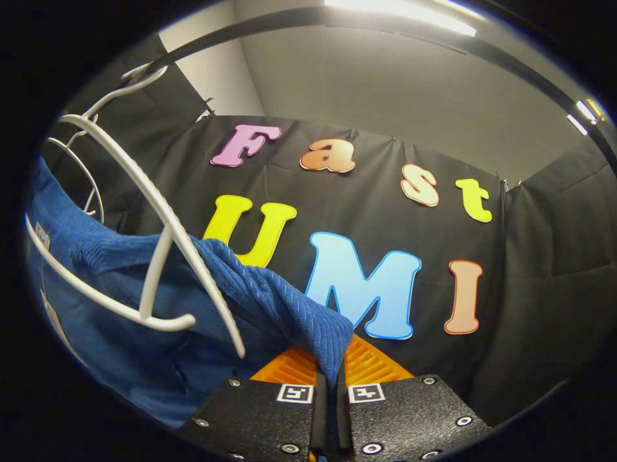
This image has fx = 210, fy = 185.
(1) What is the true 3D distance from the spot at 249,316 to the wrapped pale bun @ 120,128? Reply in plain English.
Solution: This image doesn't seem to have a wrapped pale bun in it.
(2) Camera-to-blue ribbed garment @ 228,283 range? Reply in plain English.
Solution: The camera is 121 mm from the blue ribbed garment @ 228,283.
